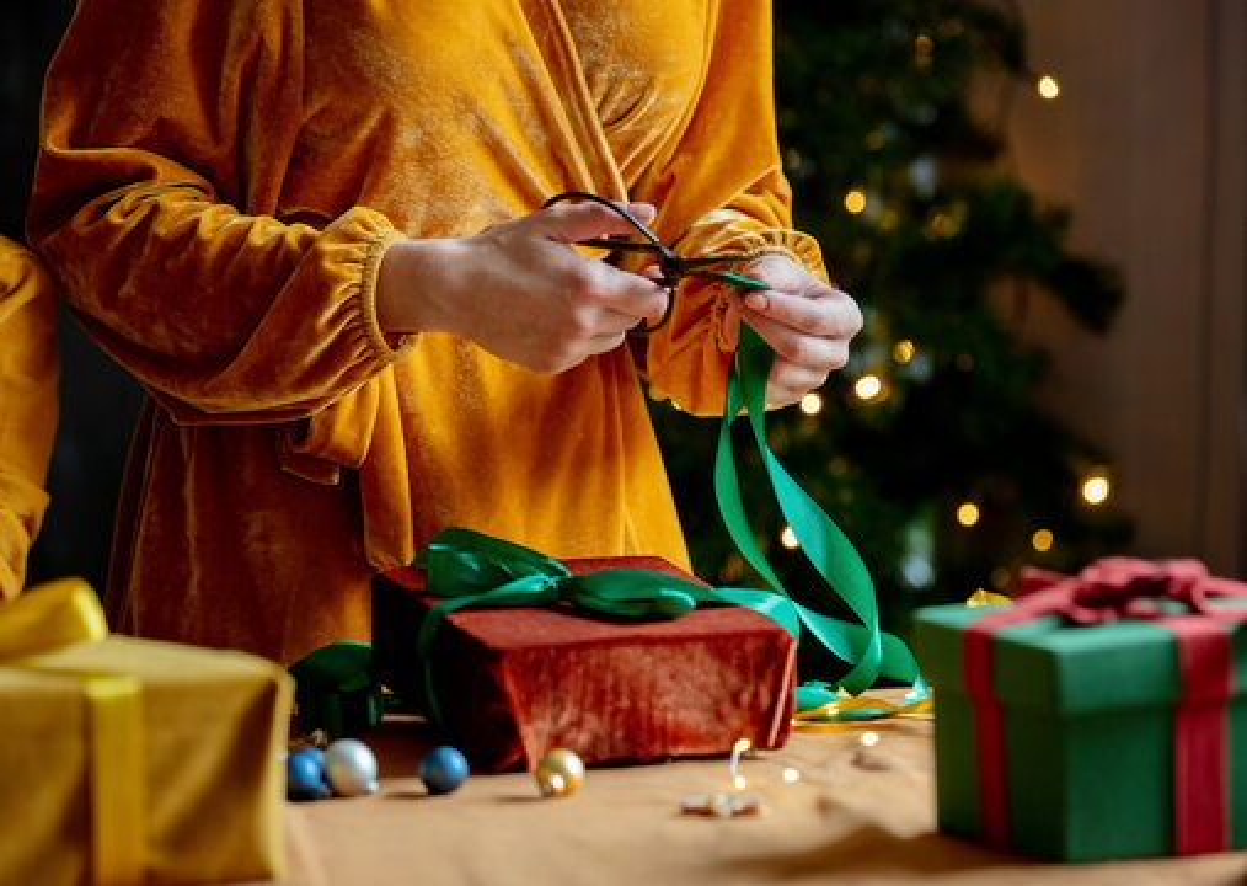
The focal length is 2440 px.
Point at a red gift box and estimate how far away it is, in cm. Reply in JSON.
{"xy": [589, 675], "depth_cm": 125.9}
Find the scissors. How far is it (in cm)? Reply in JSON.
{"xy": [662, 257], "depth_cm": 142.0}
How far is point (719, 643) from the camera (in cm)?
127.3
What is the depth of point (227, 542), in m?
1.573
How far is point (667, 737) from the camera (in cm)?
128.0
